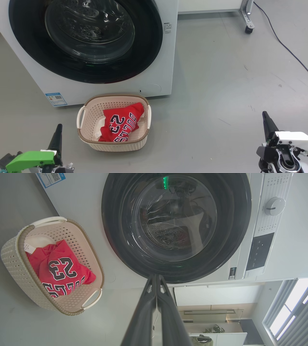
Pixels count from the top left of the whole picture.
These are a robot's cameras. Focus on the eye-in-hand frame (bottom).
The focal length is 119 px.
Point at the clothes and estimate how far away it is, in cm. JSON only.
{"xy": [62, 271], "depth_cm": 36.5}
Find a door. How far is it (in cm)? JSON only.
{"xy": [177, 226], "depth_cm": 45.7}
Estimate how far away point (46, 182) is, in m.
0.356
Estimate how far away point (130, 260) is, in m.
0.455
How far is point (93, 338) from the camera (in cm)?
60.3
